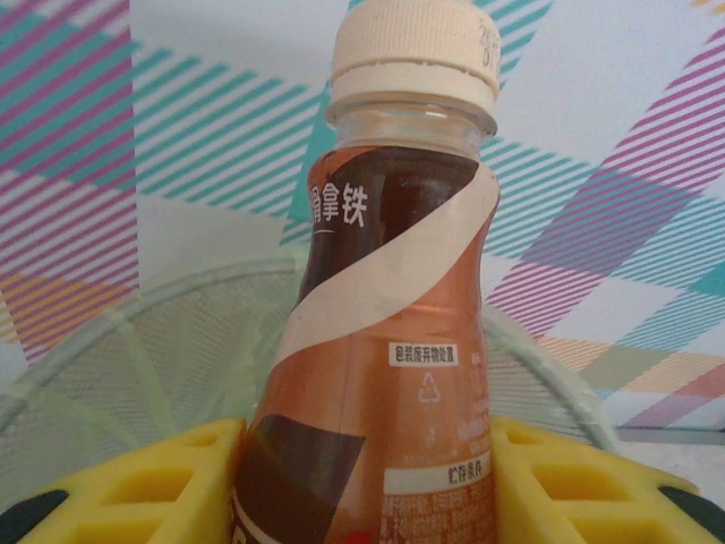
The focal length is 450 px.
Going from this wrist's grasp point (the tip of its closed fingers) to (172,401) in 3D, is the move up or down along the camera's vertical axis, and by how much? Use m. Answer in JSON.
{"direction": "down", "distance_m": 0.027}

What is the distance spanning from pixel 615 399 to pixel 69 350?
0.59 metres

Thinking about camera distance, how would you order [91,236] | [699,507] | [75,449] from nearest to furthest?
[699,507]
[75,449]
[91,236]

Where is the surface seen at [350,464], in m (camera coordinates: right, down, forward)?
(-0.001, 0.028, 0.066)

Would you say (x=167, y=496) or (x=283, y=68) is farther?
(x=283, y=68)

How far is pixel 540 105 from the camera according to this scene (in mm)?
236

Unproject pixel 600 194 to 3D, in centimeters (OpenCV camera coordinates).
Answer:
(16.0, -5.2, 28.9)

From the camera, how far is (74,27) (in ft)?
0.61

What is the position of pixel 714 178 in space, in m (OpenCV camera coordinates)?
(0.234, -0.062, 0.287)

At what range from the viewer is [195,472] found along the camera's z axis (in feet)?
0.22

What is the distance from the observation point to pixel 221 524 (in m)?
0.07

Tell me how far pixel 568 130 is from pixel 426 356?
0.751 feet

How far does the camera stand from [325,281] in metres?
0.08

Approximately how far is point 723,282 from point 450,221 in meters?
0.43

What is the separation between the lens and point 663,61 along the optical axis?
223 mm

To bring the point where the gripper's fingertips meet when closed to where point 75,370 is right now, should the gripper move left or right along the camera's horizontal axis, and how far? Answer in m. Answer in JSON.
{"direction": "left", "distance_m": 0.099}

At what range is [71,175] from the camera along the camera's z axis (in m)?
0.24

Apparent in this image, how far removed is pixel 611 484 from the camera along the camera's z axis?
2.57 inches

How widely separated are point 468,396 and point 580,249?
299 mm

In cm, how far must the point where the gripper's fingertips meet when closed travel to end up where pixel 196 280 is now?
12.4

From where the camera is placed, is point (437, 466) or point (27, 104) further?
point (27, 104)

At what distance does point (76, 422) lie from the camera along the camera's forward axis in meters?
0.16

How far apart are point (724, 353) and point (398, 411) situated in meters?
0.58

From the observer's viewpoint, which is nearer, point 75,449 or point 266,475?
point 266,475

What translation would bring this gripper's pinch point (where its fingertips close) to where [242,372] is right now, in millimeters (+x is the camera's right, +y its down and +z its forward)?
(-64, 20, 154)

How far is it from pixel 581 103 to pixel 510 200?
2.71 inches

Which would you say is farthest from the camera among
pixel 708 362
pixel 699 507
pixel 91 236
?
pixel 708 362
